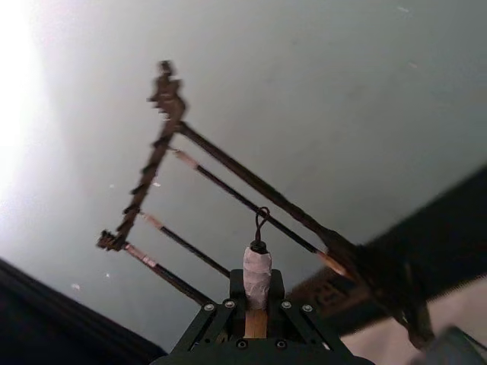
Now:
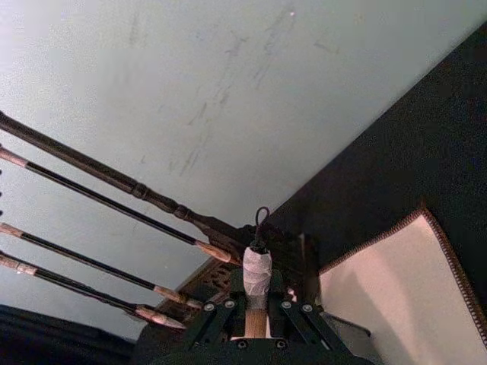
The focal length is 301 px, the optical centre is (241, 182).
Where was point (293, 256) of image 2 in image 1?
[401, 281]
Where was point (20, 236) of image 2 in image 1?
[161, 228]
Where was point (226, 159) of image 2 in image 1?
[327, 189]
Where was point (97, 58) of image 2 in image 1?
[236, 94]
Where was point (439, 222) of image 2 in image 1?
out of view
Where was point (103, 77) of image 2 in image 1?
[236, 110]
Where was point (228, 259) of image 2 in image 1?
[344, 273]
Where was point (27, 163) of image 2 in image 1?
[197, 166]
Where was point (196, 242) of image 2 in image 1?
[317, 251]
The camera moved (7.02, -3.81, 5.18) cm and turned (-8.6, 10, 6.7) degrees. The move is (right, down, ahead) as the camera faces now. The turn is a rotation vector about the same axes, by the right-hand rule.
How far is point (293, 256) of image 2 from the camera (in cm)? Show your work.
Same point in image 1: (401, 281)
Lens distortion: small
Without the rotation = (401, 281) rotated by (8.6, -10, -6.7) degrees = (342, 213)
Shift in x = 342 - 293 = 49 px
Pixels from centre = 342 - 241 = 101 px
Depth = (focal length * move right - pixels from centre * move ahead) / shift = (301 * 7.02 - 101 * 5.18) / 49 = (2113.02 - 523.18) / 49 = 1589.84 / 49 = 32.4 cm
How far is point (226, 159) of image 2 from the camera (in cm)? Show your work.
Same point in image 1: (327, 189)
Lens distortion: small
Without the rotation = (327, 189) rotated by (8.6, -10, -6.7) degrees = (271, 137)
Shift in x = 271 - 226 = 45 px
Pixels from centre = 271 - 241 = 30 px
Depth = (focal length * move right - pixels from centre * move ahead) / shift = (301 * 7.02 - 30 * 5.18) / 45 = (2113.02 - 155.4) / 45 = 1957.62 / 45 = 43.5 cm
